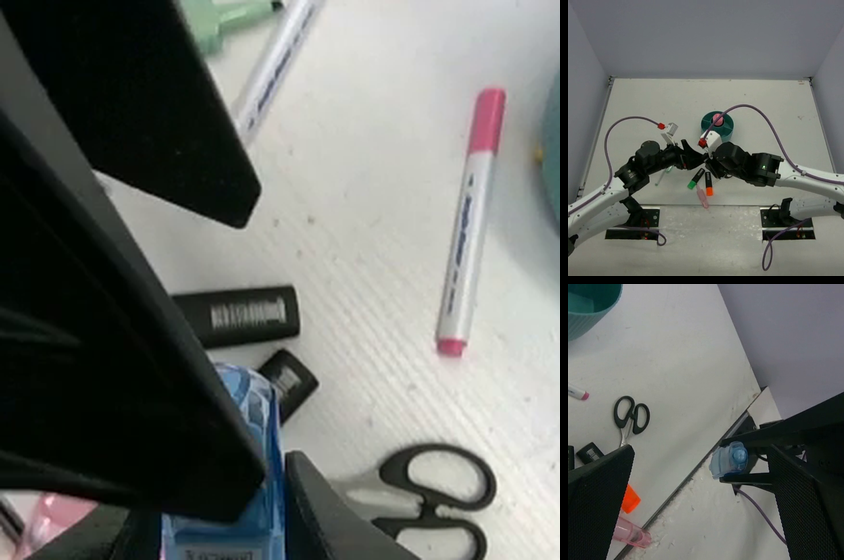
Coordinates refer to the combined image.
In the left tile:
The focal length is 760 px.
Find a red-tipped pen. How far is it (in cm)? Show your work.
Pixel: (466, 220)
Edges: (448, 356), (493, 89)
Apparent span = sqrt((493 - 448)**2 + (356 - 89)**2) = 271 px
Real span ~ 12.3 cm
Depth = focal length * real span / apparent span = 760 * 12.3 / 271 = 34.5 cm
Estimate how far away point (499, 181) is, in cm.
34.5
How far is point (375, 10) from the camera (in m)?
0.350
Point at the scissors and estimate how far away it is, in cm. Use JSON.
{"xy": [437, 506], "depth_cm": 33.2}
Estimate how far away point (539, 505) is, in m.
0.337
